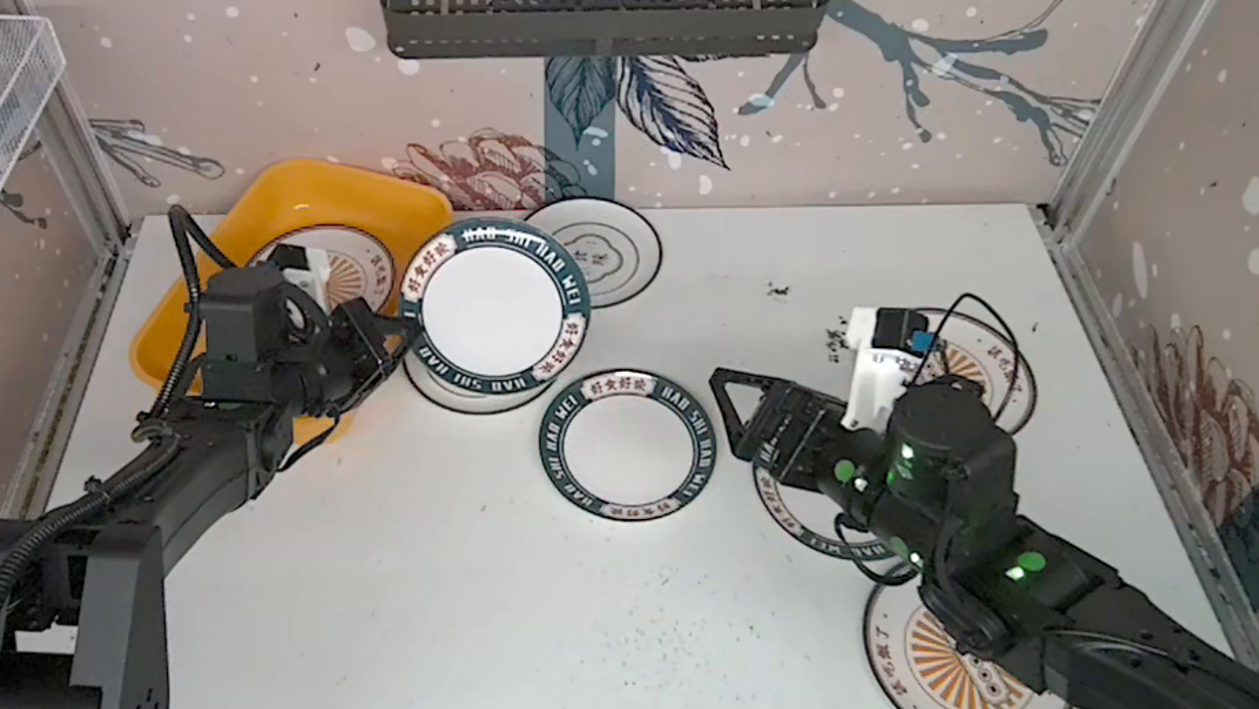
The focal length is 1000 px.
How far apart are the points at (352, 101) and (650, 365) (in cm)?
44.8
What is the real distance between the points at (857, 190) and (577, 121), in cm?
36.7
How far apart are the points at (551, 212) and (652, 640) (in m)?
0.536
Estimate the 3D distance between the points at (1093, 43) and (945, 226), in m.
0.252
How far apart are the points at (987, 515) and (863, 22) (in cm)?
64.5
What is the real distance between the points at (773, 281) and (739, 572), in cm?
36.7
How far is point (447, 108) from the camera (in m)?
1.153
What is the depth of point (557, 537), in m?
0.961
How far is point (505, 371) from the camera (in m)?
0.912
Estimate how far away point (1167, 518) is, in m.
0.973
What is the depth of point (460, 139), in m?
1.187
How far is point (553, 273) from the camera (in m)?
0.958
